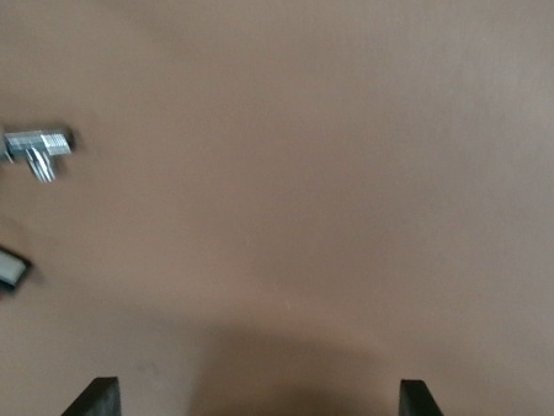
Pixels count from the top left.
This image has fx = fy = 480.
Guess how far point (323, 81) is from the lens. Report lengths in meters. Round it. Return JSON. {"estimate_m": 0.36}
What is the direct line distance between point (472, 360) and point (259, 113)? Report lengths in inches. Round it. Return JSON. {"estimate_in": 14}
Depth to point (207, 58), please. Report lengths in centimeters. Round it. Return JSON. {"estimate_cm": 35}
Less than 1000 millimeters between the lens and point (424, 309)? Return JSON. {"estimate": true}
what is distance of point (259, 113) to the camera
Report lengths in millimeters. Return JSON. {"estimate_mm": 372}
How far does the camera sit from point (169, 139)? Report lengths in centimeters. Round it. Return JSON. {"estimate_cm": 38}
